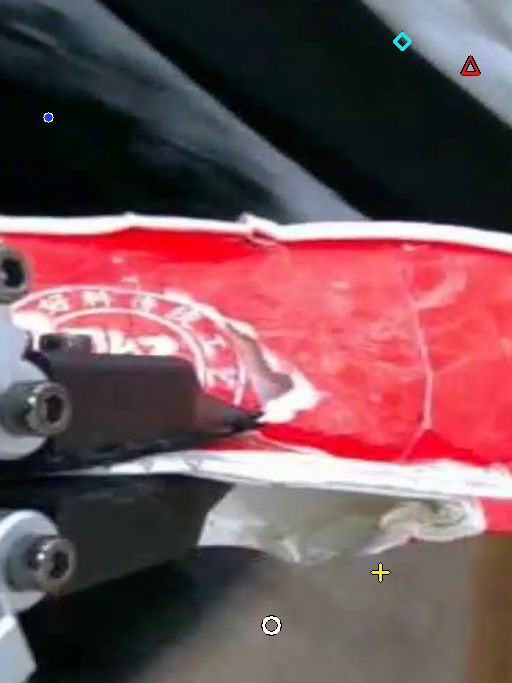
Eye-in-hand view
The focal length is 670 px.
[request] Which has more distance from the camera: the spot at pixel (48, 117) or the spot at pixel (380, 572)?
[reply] spot at pixel (380, 572)
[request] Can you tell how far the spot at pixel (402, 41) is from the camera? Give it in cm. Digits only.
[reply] 51.1
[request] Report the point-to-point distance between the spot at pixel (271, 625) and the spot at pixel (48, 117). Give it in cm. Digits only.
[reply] 47.8
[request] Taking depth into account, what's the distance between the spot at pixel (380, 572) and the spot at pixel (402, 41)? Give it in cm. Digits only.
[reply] 50.6
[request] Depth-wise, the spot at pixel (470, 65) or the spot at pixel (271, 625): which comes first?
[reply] spot at pixel (470, 65)
